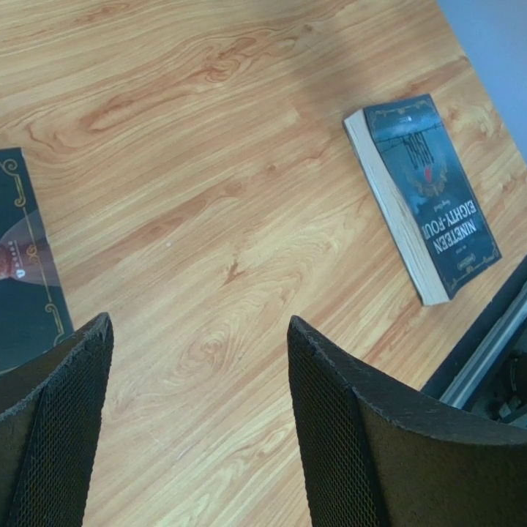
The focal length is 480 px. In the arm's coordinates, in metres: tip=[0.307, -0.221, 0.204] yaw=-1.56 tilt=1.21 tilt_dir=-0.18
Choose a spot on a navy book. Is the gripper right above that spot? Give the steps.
Navy book: at (404, 147)
Going straight down, the gripper lands at: (74, 369)
Error right in the image ~ 0.319 m
Error up in the image ~ 0.240 m
Image right, in the arm's axes = (cos(yaw), sin(yaw)) = (cos(-1.56), sin(-1.56)) = (0.011, -1.000)
Image up, in the arm's axes = (-sin(yaw), cos(yaw)) = (1.000, 0.011)
Move = error right * image right + error up * image up = 0.319 * (0.011, -1.000) + 0.240 * (1.000, 0.011) = (0.244, -0.316) m
Goal = tip + move = (0.307, -0.221) + (0.244, -0.316) = (0.551, -0.537) m
Distance to move = sqrt(0.244**2 + (-0.316)**2) = 0.399 m
Lined up (within 0.02 m)? 0.399 >= 0.02, so no
